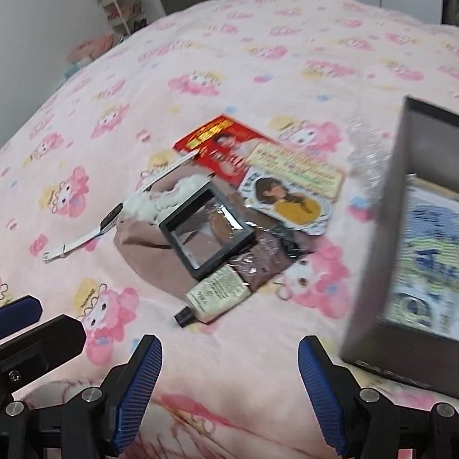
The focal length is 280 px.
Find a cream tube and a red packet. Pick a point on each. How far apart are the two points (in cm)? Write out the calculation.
Cream tube: pixel (223, 289), depth ≈ 23.7 cm
Red packet: pixel (225, 142), depth ≈ 31.9 cm
Offset across the image ≈ 17.2 cm
Depth offset = 31.9 − 23.7 = 8.2 cm
Total distance = √(offset across the image² + depth offset²) = √(17.2² + 8.2²) = 19.1 cm
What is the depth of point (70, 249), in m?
0.300
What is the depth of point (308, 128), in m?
0.318
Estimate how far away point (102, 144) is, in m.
0.371
